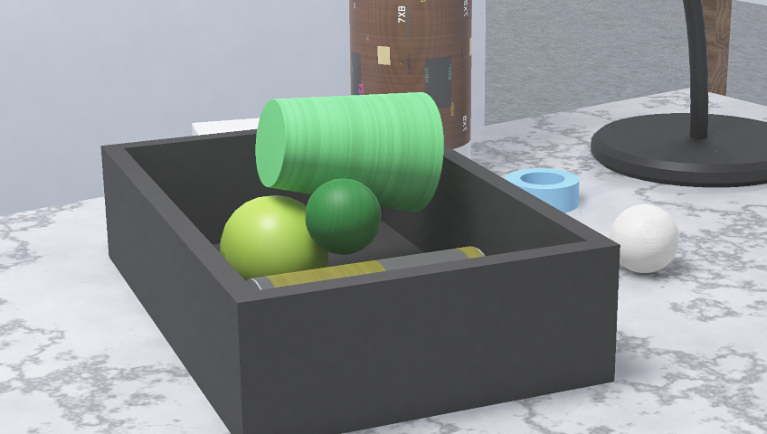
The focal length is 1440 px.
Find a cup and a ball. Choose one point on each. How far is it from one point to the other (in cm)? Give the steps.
Cup: pixel (354, 146), depth ≈ 81.3 cm
Ball: pixel (343, 216), depth ≈ 78.9 cm
Offset across the image ≈ 4.0 cm
Depth offset = 81.3 - 78.9 = 2.4 cm
Straight-line distance = sqrt(offset across the image^2 + depth offset^2) = sqrt(4.0^2 + 2.4^2) = 4.7 cm
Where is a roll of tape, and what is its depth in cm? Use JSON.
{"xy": [549, 186], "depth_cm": 101.6}
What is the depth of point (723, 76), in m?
3.06
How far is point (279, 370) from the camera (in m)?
0.67
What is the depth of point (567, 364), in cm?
73.4
